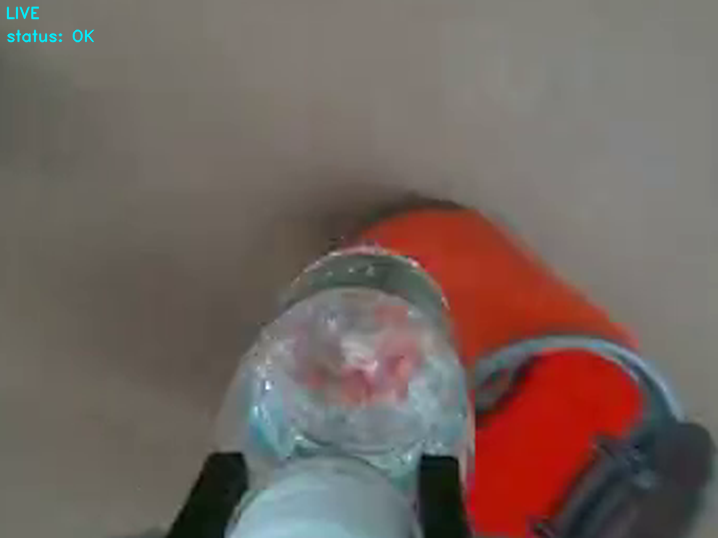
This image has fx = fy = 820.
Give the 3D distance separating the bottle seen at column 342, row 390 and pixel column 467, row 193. 0.427 metres
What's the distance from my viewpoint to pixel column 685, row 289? 0.659 metres
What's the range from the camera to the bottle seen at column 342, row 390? 0.174 metres
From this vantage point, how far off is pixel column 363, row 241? 0.559 metres
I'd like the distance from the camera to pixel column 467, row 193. 0.585 metres
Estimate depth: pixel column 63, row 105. 0.503 metres
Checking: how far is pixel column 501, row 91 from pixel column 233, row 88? 0.186 metres
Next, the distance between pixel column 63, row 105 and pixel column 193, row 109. 0.079 metres
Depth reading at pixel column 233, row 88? 0.522 metres
